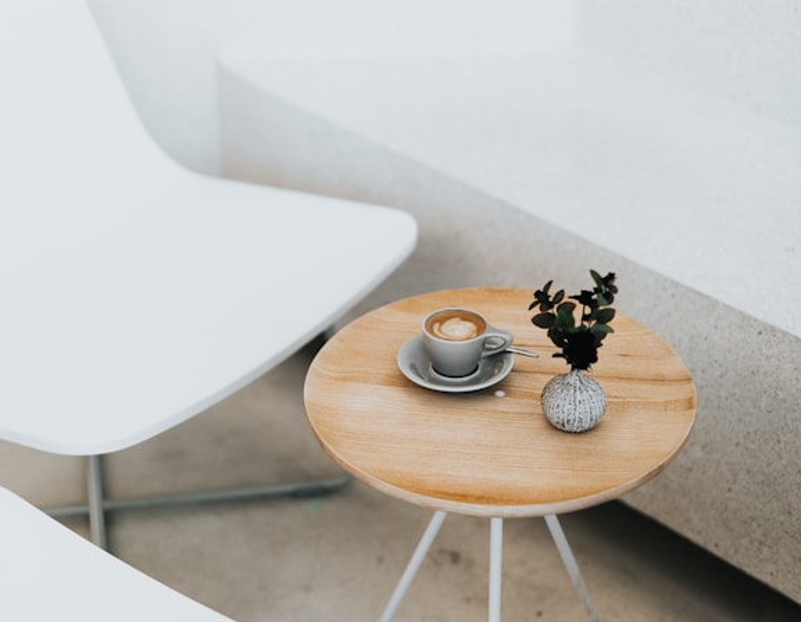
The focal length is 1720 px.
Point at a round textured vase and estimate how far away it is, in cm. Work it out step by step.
Location: (574, 401)
Edge pixels: (543, 393), (604, 410)
Apparent size = √((604 − 543)² + (410 − 393)²) = 63 px
Actual size ≈ 7.6 cm
Distance = focal length × actual size ÷ apparent size = 1720 × 7.6 ÷ 63 = 207.5 cm
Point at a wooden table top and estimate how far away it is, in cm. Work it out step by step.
Location: (497, 417)
Edge pixels: (306, 403), (692, 425)
Apparent size = √((692 − 306)² + (425 − 403)²) = 387 px
Actual size ≈ 47.2 cm
Distance = focal length × actual size ÷ apparent size = 1720 × 47.2 ÷ 387 = 209.8 cm
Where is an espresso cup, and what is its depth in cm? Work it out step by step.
Location: (460, 340)
Edge pixels: (422, 339), (511, 342)
Apparent size = √((511 − 422)² + (342 − 339)²) = 89 px
Actual size ≈ 11.3 cm
Distance = focal length × actual size ÷ apparent size = 1720 × 11.3 ÷ 89 = 218.4 cm
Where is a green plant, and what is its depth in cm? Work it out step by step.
Location: (565, 320)
Edge pixels: (558, 357), (599, 274)
Apparent size = √((599 − 558)² + (357 − 274)²) = 93 px
Actual size ≈ 11.2 cm
Distance = focal length × actual size ÷ apparent size = 1720 × 11.2 ÷ 93 = 207.1 cm
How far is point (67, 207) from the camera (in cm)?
278.9
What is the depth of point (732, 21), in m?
3.149
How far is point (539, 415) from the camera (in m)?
2.119
